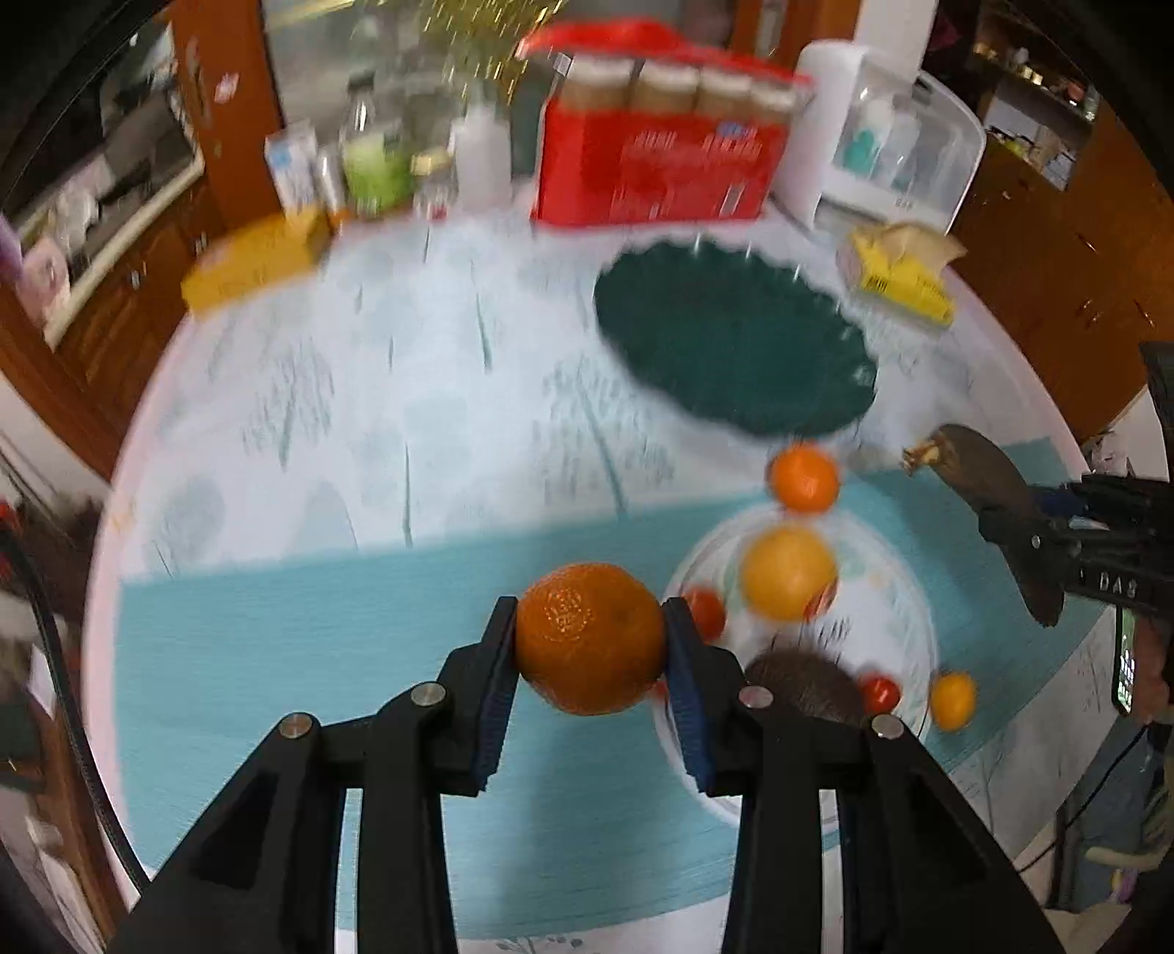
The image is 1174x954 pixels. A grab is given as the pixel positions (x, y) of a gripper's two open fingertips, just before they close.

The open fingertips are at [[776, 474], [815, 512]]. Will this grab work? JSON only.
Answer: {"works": false, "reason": "too_narrow"}

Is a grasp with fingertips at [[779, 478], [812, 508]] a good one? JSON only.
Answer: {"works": false, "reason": "too_narrow"}

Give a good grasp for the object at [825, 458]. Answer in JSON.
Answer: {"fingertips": [[758, 456], [833, 528]]}

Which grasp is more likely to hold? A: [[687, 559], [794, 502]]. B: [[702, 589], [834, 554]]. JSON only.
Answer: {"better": "B", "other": "slips"}

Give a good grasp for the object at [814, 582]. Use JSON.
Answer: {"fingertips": [[741, 531], [815, 639]]}

